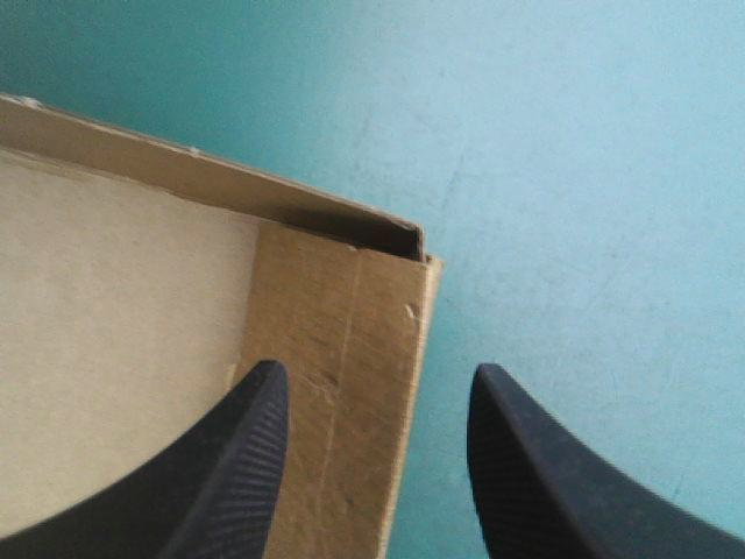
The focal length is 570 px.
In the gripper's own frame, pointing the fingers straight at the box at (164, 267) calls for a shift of 9.6 cm left and 2.6 cm down.
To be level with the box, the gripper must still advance 14.0 cm.
